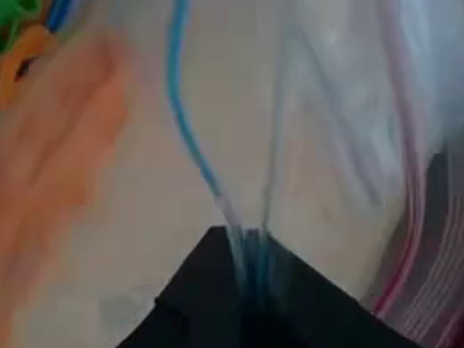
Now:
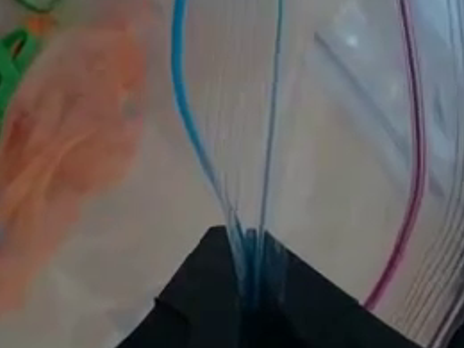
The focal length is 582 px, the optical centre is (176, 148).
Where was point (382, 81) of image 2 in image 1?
[350, 84]
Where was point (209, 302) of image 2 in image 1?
on the gripper
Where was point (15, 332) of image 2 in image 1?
out of view
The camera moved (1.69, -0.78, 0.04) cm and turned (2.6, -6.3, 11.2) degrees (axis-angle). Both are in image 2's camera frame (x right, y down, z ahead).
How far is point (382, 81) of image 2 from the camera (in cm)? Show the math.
In image 1: (350, 84)
Lens distortion: small
With the camera's turn undone = (350, 84) rotated by (-2.6, 6.3, -11.2) degrees = (407, 69)
Parallax in x = 407 - 382 = 25 px
Pixels from centre = 407 - 176 = 231 px
Depth = (focal length × move right - pixels from centre × move ahead) / parallax = (582 × 1.69 - 231 × 0.04) / 25 = (983.58 - 9.24) / 25 = 974.34 / 25 = 39.0 cm
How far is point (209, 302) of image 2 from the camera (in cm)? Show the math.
In image 1: it moves with the camera, so can't triangulate
Depth by eye ≈ 7.2 cm
